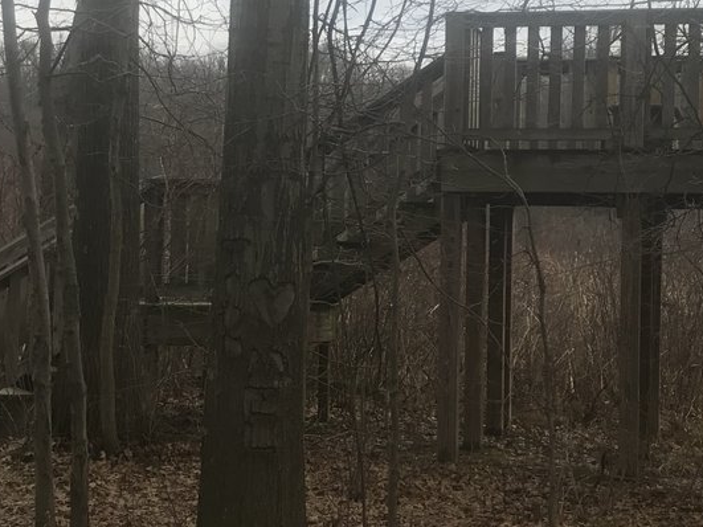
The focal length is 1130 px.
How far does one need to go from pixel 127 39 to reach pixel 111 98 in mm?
1075

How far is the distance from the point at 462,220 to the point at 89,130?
3.79m

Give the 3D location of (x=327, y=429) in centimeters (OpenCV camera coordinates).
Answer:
(-28, 196, 1337)

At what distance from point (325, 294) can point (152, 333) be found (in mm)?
1866

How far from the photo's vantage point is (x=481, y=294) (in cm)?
1142

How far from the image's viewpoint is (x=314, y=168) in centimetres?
567

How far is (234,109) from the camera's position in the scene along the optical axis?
5.51 metres

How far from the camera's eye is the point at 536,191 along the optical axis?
10438 mm

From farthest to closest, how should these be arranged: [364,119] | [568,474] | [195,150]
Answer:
[195,150]
[568,474]
[364,119]

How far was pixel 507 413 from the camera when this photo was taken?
13418 millimetres

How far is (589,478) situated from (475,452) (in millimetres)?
1594

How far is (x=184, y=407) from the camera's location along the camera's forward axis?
45.7ft

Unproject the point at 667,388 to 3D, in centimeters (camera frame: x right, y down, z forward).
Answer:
(428, 169, 1517)

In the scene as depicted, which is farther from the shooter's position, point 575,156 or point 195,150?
point 195,150

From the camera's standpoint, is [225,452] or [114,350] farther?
[114,350]

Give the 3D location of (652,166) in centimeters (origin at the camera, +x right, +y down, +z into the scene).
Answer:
(270, -87, 1004)

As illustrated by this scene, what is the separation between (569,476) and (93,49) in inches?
239

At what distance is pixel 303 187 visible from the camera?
5574 mm

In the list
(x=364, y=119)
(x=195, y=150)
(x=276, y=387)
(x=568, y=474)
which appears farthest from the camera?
(x=195, y=150)

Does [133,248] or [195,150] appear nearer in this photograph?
[133,248]

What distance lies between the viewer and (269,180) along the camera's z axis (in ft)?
17.9

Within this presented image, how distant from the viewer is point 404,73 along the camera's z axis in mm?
7362

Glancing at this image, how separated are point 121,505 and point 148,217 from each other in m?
4.25
